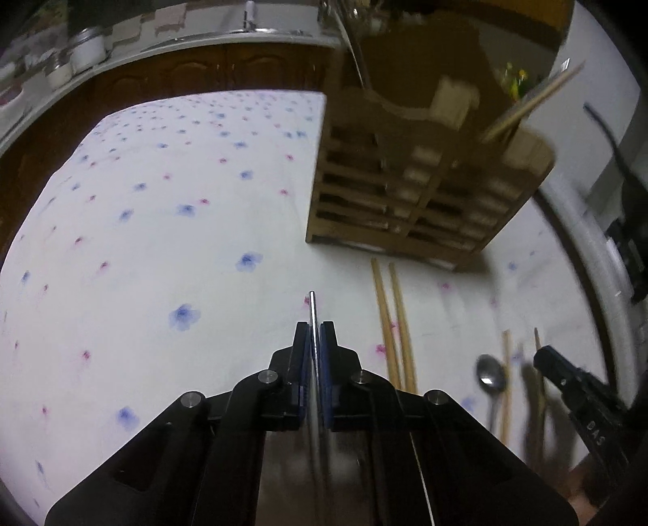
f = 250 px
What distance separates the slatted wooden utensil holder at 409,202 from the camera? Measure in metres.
0.143m, roughly.
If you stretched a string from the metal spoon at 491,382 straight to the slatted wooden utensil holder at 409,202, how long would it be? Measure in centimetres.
It comes to 14.9cm.
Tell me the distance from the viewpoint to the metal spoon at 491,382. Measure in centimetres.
Looks like 13.9cm.
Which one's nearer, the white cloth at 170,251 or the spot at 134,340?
The spot at 134,340, by the look of it.
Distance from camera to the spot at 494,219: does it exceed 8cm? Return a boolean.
true
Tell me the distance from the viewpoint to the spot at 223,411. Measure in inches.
Maybe 2.4in.
